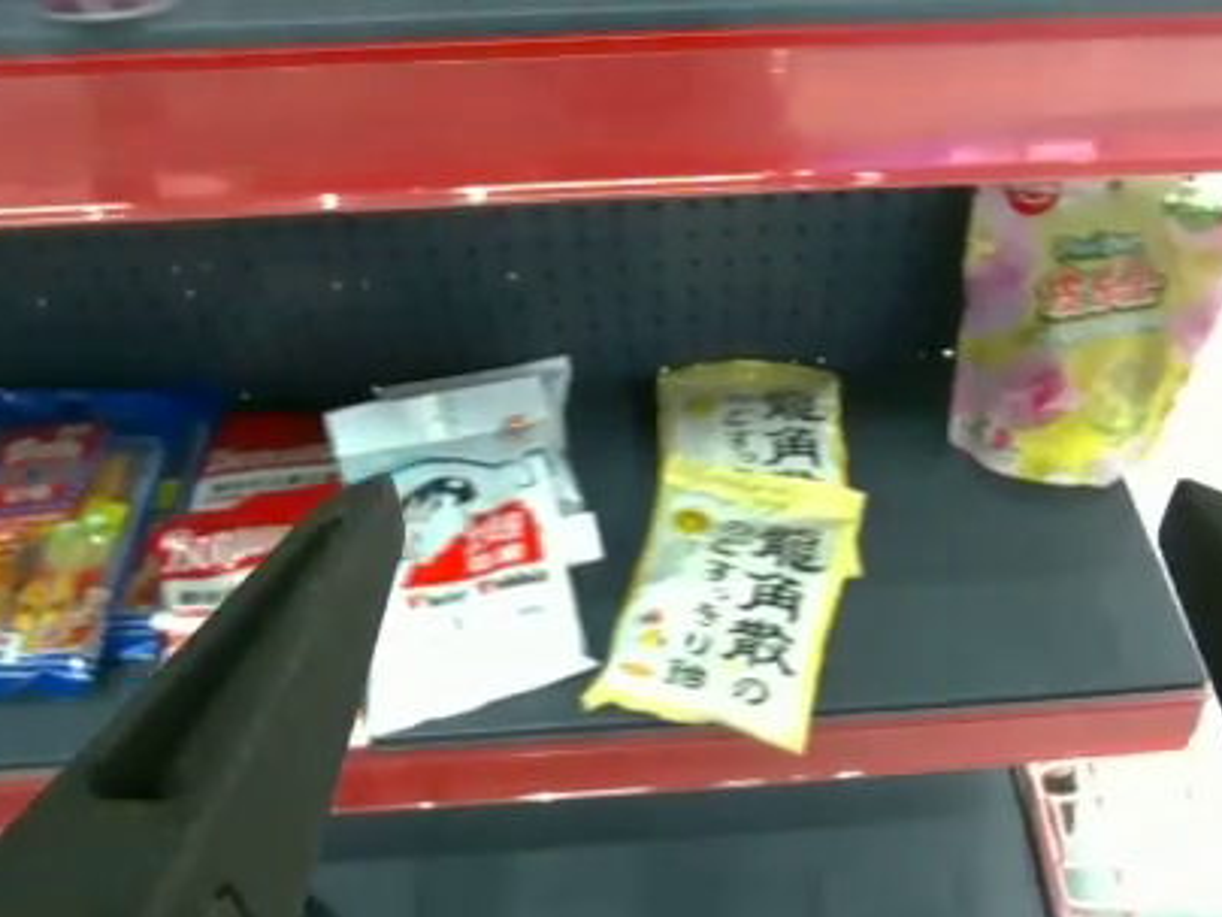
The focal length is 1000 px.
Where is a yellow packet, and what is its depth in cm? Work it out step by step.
Pixel: (754, 531)
Opposite edges: (637, 576), (827, 626)
Size in pixels = sqrt((827 - 637)^2 + (626 - 576)^2) = 196 px
True size ≈ 12.3 cm
Depth = focal length * true size / size in pixels = 1000 * 12.3 / 196 = 62.8 cm
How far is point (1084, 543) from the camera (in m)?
0.677
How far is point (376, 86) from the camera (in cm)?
25.7
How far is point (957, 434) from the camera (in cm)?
71.6
